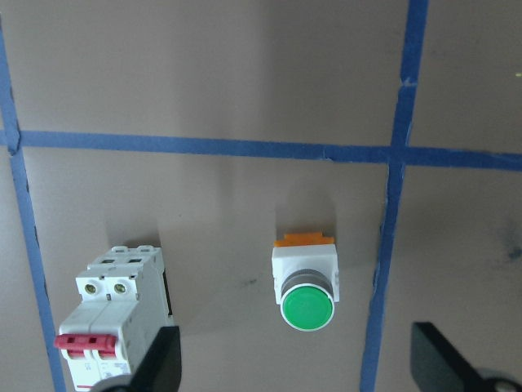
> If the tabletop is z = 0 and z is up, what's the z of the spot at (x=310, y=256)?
About 34 millimetres.
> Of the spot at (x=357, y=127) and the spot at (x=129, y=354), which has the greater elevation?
The spot at (x=129, y=354).
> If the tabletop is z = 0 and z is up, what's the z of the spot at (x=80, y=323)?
About 62 millimetres.
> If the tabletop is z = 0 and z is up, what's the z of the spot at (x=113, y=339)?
About 68 millimetres.
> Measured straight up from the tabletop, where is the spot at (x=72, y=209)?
About 0 millimetres.
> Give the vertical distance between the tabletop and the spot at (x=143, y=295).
About 34 millimetres.
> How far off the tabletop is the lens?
About 222 millimetres.
